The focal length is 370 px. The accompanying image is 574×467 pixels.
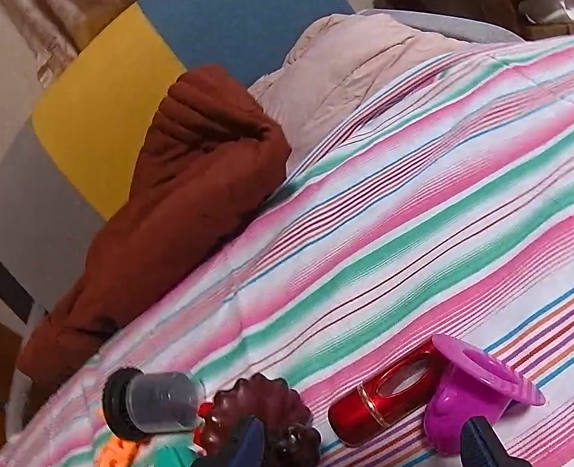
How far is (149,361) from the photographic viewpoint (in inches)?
12.45

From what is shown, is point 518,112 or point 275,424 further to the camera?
point 518,112

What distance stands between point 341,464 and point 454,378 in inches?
3.15

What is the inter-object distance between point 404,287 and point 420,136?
154 mm

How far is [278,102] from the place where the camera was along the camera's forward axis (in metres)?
0.570

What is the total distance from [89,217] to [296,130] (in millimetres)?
625

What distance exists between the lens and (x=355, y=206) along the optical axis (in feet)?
0.942

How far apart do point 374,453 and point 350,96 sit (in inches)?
15.93

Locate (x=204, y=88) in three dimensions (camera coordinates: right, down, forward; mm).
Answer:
(-102, -172, 412)

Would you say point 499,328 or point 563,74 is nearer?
point 499,328

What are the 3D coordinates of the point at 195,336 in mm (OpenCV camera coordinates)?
(-78, 81, 298)

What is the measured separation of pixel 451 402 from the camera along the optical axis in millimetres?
125

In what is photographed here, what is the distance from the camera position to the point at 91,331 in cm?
40.3

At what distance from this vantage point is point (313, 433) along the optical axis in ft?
0.475

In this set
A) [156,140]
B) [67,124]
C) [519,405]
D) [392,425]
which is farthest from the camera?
[67,124]

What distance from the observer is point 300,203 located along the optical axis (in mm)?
326

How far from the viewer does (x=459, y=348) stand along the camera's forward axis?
13.3cm

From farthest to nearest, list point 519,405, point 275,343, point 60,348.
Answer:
point 60,348
point 275,343
point 519,405

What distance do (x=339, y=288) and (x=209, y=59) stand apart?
0.699m

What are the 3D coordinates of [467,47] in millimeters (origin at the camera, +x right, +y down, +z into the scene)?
(196, -237, 372)

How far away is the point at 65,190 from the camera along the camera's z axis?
818 mm

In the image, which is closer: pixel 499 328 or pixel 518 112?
pixel 499 328

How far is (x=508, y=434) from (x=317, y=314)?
0.139 metres
